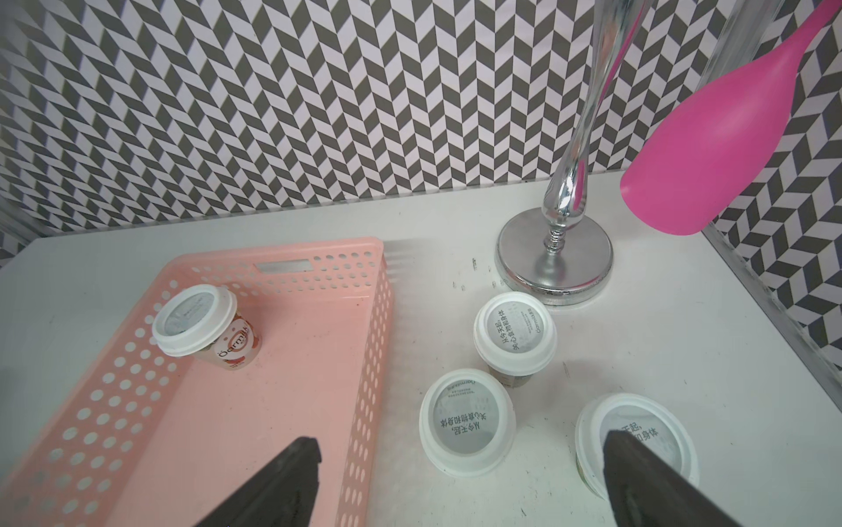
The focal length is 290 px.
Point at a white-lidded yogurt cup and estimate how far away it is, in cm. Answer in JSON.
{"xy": [466, 420], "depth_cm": 22.5}
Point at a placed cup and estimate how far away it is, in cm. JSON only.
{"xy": [515, 337], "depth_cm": 25.7}
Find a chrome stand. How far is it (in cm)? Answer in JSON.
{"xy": [554, 258], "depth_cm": 36.9}
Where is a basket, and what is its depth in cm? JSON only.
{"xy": [165, 429], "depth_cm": 30.0}
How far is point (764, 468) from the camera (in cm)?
24.3
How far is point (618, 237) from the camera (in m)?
0.410
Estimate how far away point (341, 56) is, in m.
0.378
